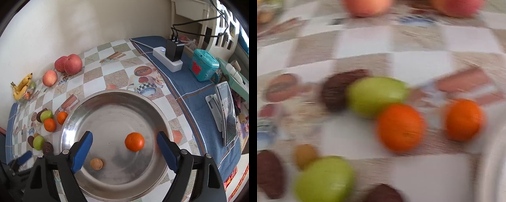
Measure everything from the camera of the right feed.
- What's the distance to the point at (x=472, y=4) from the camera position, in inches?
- Its depth is about 10.9 in.
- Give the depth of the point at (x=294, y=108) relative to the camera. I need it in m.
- Looks like 0.240 m.
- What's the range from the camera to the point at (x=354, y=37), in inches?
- Estimated at 11.4 in.
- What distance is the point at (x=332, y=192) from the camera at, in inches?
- Depth: 6.0 in.
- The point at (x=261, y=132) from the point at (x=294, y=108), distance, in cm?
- I'd say 4.7 cm.
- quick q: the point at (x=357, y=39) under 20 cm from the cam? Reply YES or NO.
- NO
